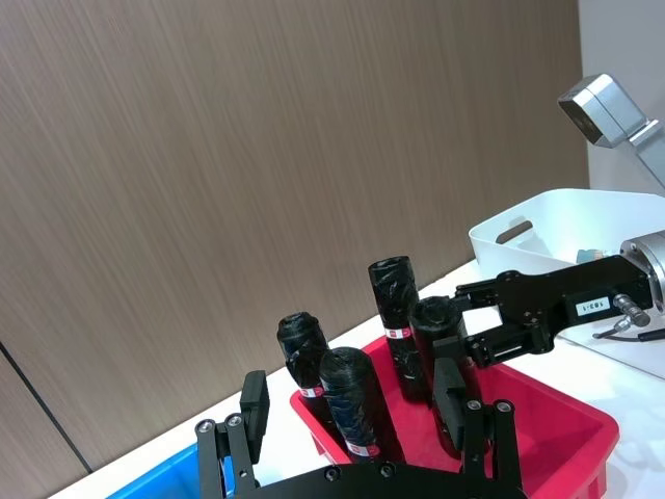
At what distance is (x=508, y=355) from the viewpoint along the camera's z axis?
0.912ft

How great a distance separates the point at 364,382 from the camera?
29.2 cm

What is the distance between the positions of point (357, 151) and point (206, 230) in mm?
243

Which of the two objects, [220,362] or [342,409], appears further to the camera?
[220,362]

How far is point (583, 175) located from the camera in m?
0.846

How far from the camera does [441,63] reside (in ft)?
2.085

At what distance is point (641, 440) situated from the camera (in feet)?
1.159

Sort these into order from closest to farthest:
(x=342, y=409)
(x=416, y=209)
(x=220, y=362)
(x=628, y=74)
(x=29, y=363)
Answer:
(x=342, y=409)
(x=29, y=363)
(x=220, y=362)
(x=416, y=209)
(x=628, y=74)

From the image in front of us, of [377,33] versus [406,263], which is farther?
[377,33]

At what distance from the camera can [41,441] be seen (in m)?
0.480

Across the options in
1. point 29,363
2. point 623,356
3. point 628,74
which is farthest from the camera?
point 628,74

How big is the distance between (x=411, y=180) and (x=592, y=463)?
1.500ft

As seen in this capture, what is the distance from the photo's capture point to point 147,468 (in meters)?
0.496

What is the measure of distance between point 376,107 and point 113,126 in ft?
1.143

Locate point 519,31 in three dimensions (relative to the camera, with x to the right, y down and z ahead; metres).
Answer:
(0.315, -0.362, 0.691)

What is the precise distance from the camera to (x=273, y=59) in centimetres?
52.2

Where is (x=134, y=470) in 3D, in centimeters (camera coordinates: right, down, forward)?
(-24.5, 27.8, 49.8)

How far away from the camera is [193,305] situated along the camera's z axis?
1.751ft

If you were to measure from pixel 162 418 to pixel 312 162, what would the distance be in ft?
1.311

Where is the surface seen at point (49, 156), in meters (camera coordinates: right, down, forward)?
(-0.306, -0.094, 0.435)

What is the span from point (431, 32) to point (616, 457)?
1.898ft

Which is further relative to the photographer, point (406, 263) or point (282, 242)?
point (282, 242)

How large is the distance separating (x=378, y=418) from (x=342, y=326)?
0.340 metres
